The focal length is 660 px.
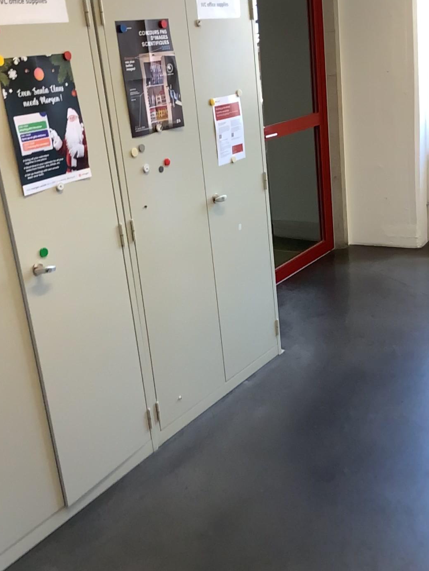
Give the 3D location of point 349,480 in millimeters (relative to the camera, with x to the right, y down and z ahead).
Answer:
(501, 723, 2478)

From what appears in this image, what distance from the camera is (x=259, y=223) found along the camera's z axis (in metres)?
3.26

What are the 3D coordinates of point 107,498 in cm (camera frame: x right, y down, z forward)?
(-40, 80, 252)

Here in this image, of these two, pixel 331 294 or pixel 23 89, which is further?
pixel 331 294

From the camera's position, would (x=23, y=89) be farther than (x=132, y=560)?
No

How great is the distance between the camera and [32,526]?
237 centimetres

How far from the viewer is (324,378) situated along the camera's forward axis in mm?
3247

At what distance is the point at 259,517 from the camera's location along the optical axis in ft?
7.69

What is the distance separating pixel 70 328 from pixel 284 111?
2.97 m

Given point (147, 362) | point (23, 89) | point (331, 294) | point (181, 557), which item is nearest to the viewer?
point (23, 89)

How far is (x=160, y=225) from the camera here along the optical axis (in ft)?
8.92

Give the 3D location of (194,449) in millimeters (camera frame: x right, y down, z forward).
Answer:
(-84, 681, 2783)

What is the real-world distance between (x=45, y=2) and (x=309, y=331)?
92.0 inches

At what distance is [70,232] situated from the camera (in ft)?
7.61

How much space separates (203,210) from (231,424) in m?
0.96

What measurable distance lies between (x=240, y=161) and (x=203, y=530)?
1.64 metres

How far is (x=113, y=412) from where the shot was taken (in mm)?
2627

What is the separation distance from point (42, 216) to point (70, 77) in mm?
489

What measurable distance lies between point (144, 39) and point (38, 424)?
1.48 m

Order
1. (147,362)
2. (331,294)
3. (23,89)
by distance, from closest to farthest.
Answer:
(23,89) < (147,362) < (331,294)

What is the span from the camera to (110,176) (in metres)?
2.43

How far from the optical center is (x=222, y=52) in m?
2.90

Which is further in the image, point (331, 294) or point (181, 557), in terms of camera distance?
point (331, 294)
